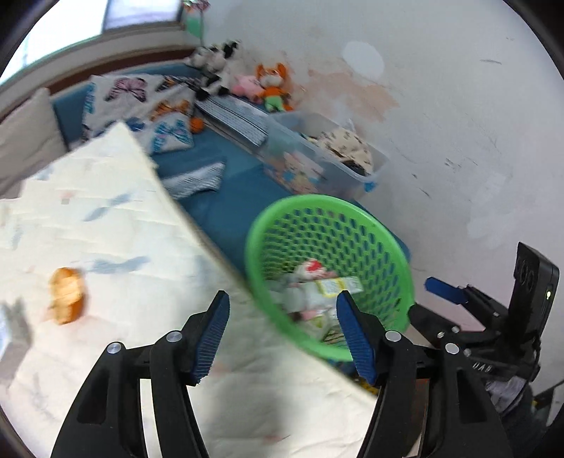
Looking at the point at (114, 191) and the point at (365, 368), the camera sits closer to the point at (365, 368).
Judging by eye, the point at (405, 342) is 66 millimeters from the camera.
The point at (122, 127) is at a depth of 321 millimeters.
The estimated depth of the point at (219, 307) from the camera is 102 millimeters.
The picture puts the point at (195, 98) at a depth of 930 millimeters.
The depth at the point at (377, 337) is 73 millimeters.
